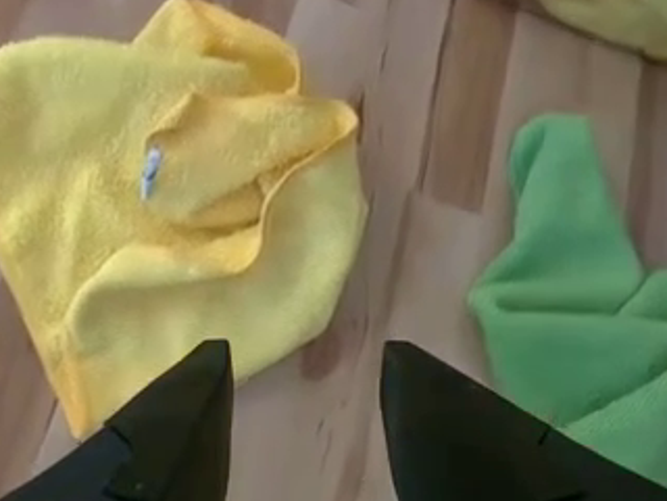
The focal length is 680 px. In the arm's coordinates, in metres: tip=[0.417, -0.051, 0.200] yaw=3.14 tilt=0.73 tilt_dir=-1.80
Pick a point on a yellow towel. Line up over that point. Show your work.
Yellow towel: at (155, 191)
Where the gripper would land: (186, 463)
Gap right in the image ~ -0.021 m
Gap up in the image ~ 0.117 m
Image right, in the arm's axes = (cos(yaw), sin(yaw)) = (cos(3.14), sin(3.14)) = (-1.000, 0.002)
Image up, in the arm's axes = (-sin(yaw), cos(yaw)) = (-0.002, -1.000)
Move = gap right * image right + gap up * image up = -0.021 * (-1.000, 0.002) + 0.117 * (-0.002, -1.000) = (0.021, -0.117) m
Goal = tip + move = (0.417, -0.051) + (0.021, -0.117) = (0.438, -0.168) m
Distance to move = sqrt(0.021**2 + (-0.117)**2) = 0.119 m
Lined up to begin with (within 0.02 m)? 0.119 >= 0.02, so no
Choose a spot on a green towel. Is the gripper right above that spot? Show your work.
Green towel: at (645, 347)
Where the gripper would land: (186, 463)
Gap right in the image ~ 0.212 m
Gap up in the image ~ 0.052 m
Image right, in the arm's axes = (cos(yaw), sin(yaw)) = (cos(3.14), sin(3.14)) = (-1.000, 0.002)
Image up, in the arm's axes = (-sin(yaw), cos(yaw)) = (-0.002, -1.000)
Move = gap right * image right + gap up * image up = 0.212 * (-1.000, 0.002) + 0.052 * (-0.002, -1.000) = (-0.212, -0.052) m
Goal = tip + move = (0.417, -0.051) + (-0.212, -0.052) = (0.205, -0.103) m
Distance to move = sqrt((-0.212)**2 + (-0.052)**2) = 0.218 m
Lined up (within 0.02 m)? 0.218 >= 0.02, so no
